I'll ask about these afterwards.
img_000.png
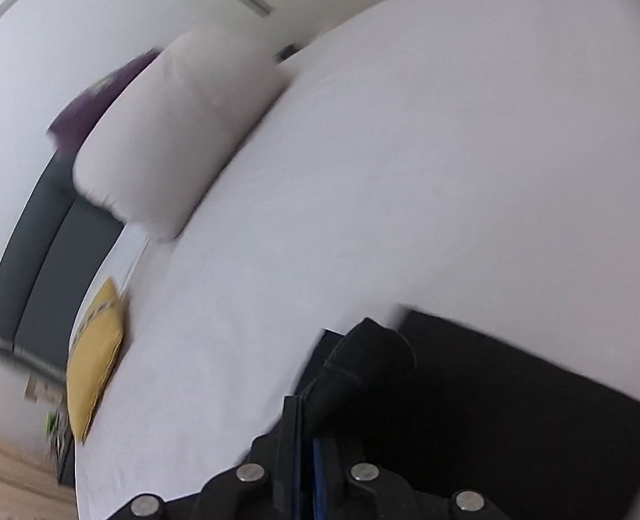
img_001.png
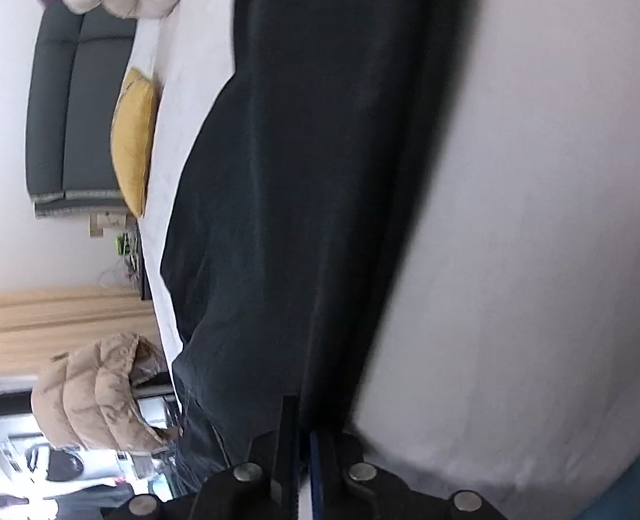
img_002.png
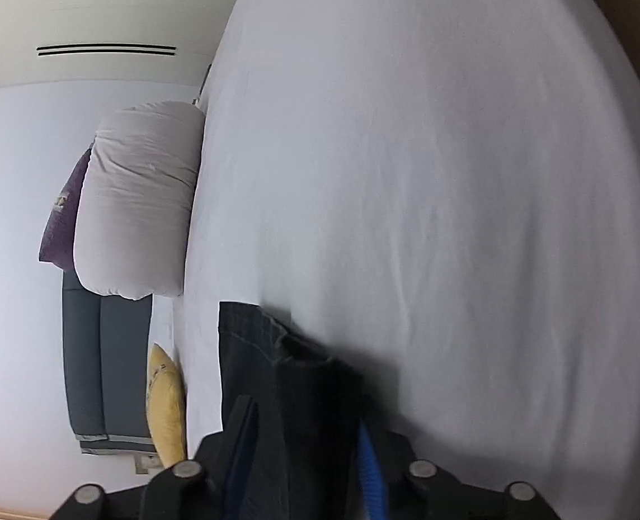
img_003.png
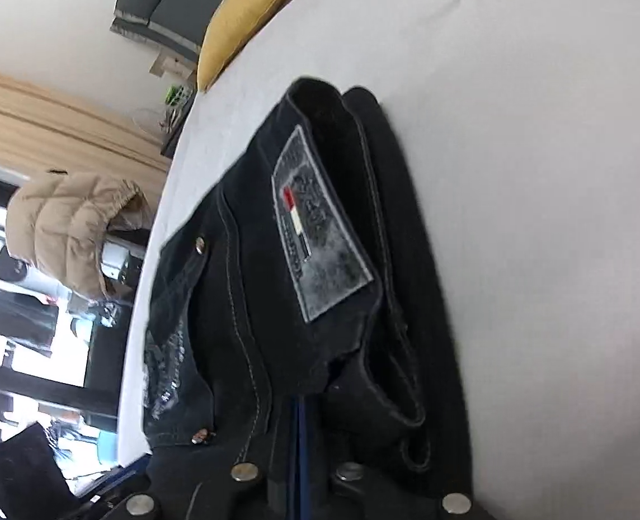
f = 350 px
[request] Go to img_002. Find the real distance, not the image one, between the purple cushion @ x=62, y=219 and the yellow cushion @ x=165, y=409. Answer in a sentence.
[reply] The distance of the purple cushion @ x=62, y=219 from the yellow cushion @ x=165, y=409 is about 77.7 cm.
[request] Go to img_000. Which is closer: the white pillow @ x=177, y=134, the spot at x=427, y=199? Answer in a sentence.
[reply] Of the white pillow @ x=177, y=134 and the spot at x=427, y=199, the lower depth value goes to the spot at x=427, y=199.
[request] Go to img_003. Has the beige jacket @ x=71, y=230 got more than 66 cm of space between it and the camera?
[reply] yes
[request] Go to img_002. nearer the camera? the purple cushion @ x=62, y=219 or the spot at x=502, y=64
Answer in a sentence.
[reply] In the comparison between the purple cushion @ x=62, y=219 and the spot at x=502, y=64, the closer to the camera is the spot at x=502, y=64.
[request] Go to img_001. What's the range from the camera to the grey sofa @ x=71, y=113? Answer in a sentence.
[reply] The grey sofa @ x=71, y=113 has a depth from the camera of 135.4 cm.
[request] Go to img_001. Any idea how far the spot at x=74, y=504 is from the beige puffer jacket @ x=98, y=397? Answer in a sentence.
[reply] The actual distance between the spot at x=74, y=504 and the beige puffer jacket @ x=98, y=397 is close to 156.5 cm.
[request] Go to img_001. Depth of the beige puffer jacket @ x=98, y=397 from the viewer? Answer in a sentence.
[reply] Seen from the camera, the beige puffer jacket @ x=98, y=397 lies at a depth of 103.8 cm.
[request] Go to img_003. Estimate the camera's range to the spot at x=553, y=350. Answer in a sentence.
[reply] The distance between the lens and the spot at x=553, y=350 is 9.3 cm.
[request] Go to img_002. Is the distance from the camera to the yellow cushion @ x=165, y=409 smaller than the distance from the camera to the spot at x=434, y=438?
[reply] no
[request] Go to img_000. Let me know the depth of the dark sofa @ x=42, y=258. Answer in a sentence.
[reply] The estimated depth of the dark sofa @ x=42, y=258 from the camera is 138.0 cm.
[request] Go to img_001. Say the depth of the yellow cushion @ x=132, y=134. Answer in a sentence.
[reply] From where the picture was taken, the yellow cushion @ x=132, y=134 is about 81.2 cm away.
